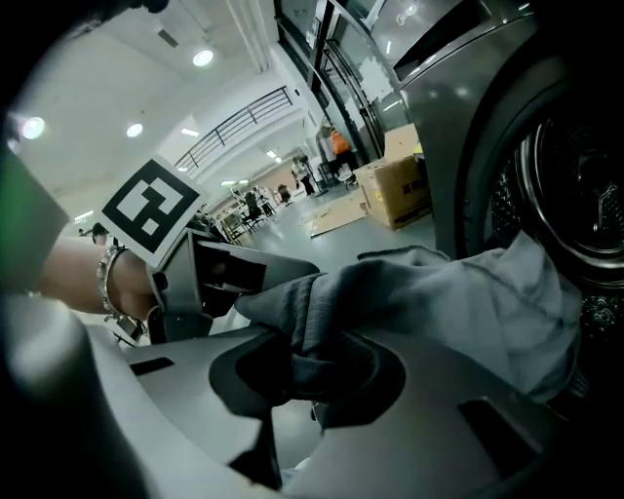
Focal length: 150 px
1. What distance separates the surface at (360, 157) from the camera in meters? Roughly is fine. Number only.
2.6
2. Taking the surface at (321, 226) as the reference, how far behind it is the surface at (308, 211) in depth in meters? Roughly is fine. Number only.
1.0
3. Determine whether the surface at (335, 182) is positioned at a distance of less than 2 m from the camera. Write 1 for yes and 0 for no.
0
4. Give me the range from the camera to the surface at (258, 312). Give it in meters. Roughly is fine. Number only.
0.1
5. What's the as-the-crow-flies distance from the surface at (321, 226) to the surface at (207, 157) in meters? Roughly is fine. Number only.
5.0
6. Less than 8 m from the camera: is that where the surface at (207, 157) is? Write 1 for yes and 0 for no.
1
